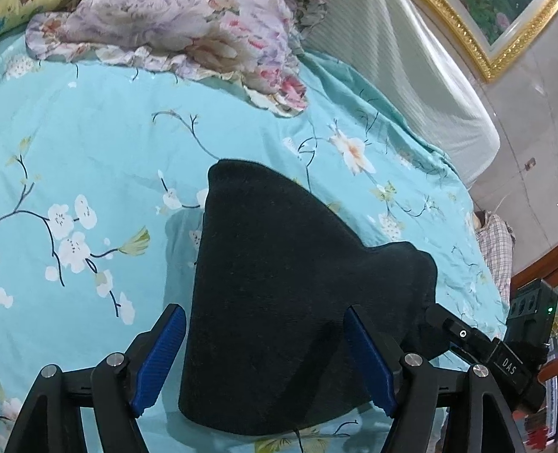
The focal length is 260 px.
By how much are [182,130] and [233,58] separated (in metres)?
0.169

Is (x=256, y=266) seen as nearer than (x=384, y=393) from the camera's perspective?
No

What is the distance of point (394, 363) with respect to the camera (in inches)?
2.82

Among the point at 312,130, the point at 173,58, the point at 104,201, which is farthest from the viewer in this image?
the point at 312,130

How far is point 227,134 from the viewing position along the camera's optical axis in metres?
0.272

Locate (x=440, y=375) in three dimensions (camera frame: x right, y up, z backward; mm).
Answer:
(58, -51, -66)

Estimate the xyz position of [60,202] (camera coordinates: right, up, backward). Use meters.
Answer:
(-0.158, 0.021, -0.137)

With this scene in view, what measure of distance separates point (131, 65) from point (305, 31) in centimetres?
34.3

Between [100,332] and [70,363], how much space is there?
0.095 feet

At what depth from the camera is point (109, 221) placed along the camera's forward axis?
155 mm

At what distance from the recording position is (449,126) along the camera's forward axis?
2.053ft

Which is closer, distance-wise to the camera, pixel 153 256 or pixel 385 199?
pixel 153 256

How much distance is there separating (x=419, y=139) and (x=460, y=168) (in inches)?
11.11

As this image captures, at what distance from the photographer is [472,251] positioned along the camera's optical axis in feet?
1.848

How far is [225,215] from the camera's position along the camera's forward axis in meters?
0.141

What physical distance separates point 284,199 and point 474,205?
1.668m

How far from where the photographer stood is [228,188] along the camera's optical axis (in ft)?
0.488

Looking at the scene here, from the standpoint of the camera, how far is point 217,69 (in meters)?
0.307

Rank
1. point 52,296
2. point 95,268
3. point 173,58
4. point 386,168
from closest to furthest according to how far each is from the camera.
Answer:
1. point 52,296
2. point 95,268
3. point 173,58
4. point 386,168

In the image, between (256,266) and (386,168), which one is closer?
(256,266)

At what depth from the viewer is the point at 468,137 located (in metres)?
0.660

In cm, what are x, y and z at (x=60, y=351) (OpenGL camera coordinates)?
(-12.4, -7.0, -9.3)

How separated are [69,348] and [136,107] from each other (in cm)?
23.2
